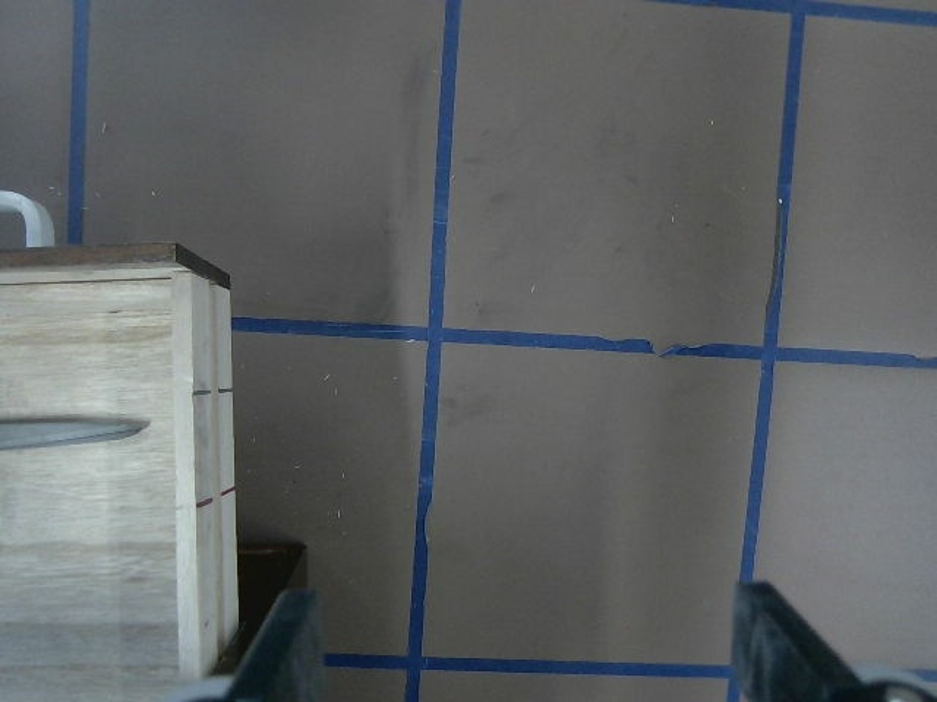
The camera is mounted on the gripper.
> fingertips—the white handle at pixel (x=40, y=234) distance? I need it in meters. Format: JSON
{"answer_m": 0.295}
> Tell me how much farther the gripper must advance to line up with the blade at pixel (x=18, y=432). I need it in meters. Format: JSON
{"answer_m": 0.183}
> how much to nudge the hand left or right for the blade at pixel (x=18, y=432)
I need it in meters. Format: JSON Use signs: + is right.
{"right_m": -0.245}
